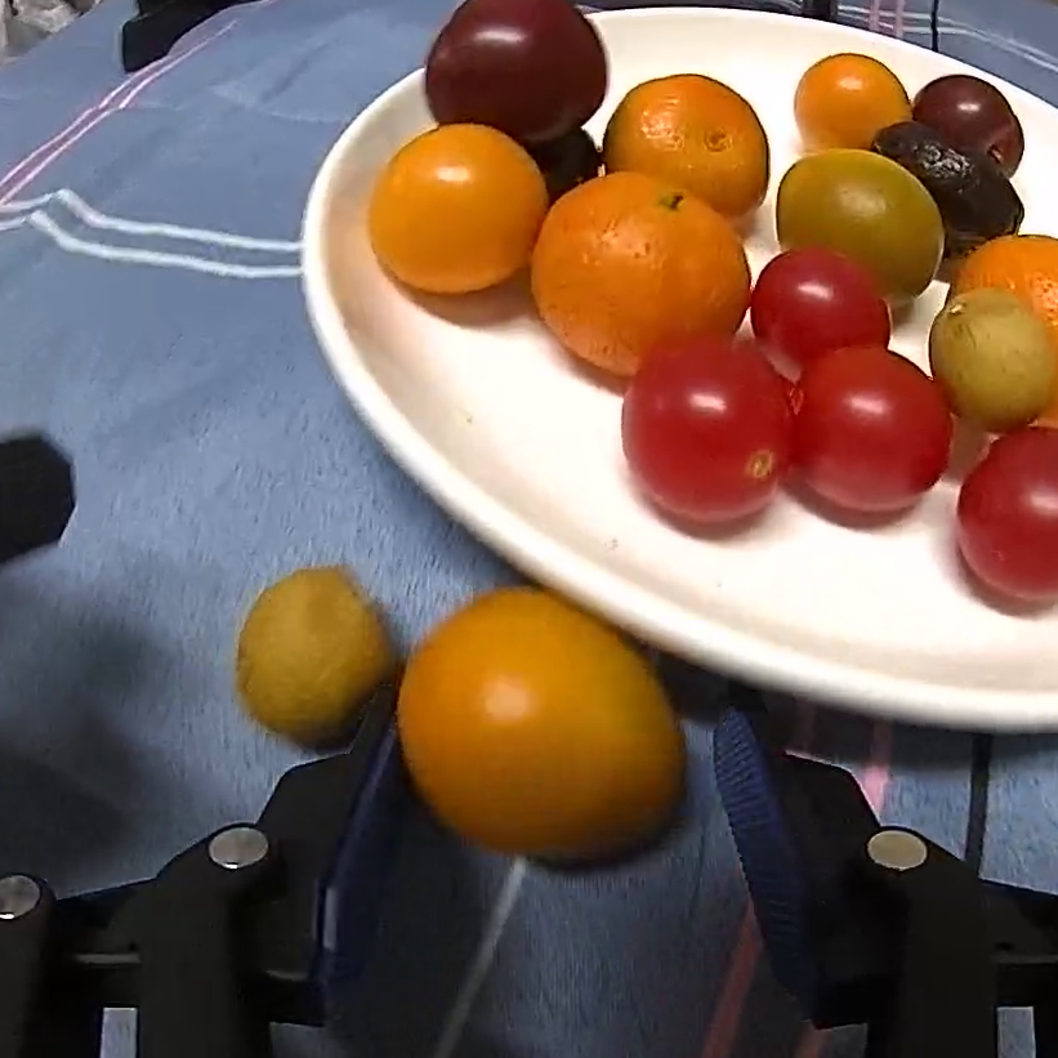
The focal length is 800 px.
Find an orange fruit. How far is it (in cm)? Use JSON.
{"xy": [539, 739], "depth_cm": 9.5}
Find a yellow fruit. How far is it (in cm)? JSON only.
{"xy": [312, 651], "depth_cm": 11.2}
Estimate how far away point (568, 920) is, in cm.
10.8
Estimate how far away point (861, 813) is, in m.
0.082
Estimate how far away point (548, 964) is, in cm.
10.3
